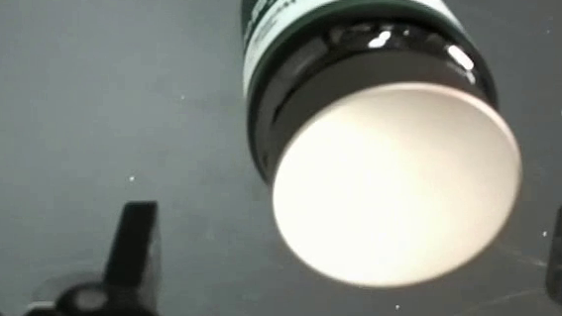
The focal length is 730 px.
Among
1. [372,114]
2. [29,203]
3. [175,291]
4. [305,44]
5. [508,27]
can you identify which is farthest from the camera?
[175,291]

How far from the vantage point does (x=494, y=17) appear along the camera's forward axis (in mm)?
272

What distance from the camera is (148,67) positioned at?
0.273 meters

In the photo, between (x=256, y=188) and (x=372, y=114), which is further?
(x=256, y=188)

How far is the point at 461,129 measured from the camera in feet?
0.548

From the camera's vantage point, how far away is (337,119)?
0.540 feet

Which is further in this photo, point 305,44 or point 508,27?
point 508,27

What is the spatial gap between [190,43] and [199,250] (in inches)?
3.89

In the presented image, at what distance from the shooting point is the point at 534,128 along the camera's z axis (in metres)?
0.298

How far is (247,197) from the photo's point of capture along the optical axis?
0.308 metres

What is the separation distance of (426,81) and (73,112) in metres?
0.164

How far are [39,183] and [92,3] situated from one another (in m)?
0.084

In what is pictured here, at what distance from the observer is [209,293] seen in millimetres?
335

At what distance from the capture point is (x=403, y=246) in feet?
0.601

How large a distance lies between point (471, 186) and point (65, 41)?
16.2 centimetres

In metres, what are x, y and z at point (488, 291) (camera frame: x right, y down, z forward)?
(0.094, 0.061, 0.343)

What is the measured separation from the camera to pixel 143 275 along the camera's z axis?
0.409 feet

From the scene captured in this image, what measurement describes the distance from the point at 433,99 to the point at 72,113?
0.543ft

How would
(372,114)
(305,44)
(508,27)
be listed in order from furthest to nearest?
(508,27)
(305,44)
(372,114)

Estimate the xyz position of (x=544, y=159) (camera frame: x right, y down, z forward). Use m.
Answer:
(0.107, 0.001, 0.306)

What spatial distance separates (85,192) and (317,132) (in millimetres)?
164

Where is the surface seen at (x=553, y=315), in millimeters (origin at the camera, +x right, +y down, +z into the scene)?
(127, 74, 354)

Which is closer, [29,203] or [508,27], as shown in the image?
[508,27]
